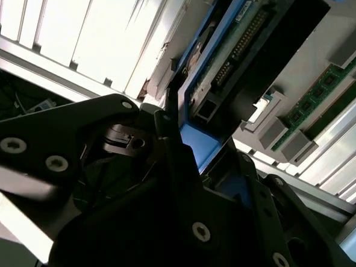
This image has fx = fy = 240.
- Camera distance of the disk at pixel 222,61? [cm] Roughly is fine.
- 11 centimeters
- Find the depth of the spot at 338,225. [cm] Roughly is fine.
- 39 centimeters
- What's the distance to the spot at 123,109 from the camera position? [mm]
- 104 millimeters
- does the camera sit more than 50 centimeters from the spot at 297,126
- no
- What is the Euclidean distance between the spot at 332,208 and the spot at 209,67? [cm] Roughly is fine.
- 37 centimeters
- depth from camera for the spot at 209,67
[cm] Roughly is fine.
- 12 centimeters
